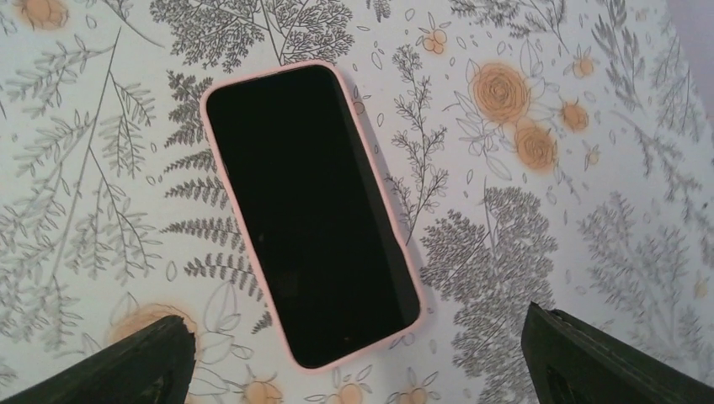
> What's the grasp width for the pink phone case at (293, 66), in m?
Somewhere near 0.075 m.
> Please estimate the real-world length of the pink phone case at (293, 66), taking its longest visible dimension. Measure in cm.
15.2 cm end to end.
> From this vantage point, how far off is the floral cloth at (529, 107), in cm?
It's about 23.0 cm away.
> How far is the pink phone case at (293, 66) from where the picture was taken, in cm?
It's roughly 18.8 cm from the lens.
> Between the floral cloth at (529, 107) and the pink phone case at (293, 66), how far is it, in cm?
Straight line: 14.9 cm.
